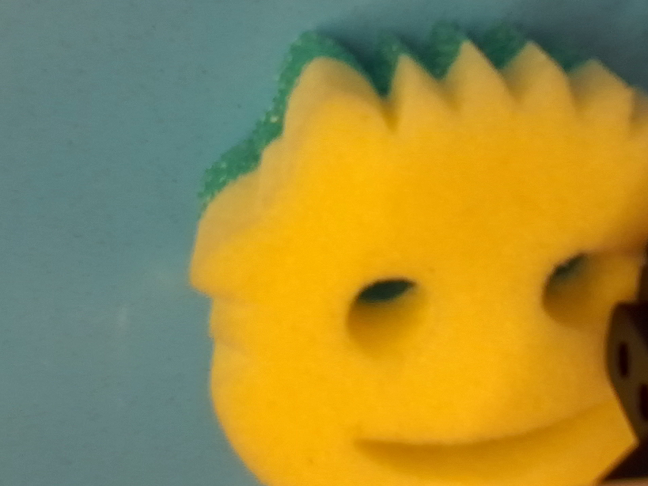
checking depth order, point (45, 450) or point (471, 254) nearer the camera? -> Point (471, 254)
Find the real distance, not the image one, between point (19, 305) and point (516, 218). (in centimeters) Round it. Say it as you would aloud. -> Eleven centimetres
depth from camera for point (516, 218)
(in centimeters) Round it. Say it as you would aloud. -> Fourteen centimetres
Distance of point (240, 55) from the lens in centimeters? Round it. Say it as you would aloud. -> Sixteen centimetres
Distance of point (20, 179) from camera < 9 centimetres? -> No
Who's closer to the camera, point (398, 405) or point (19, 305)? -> Point (398, 405)
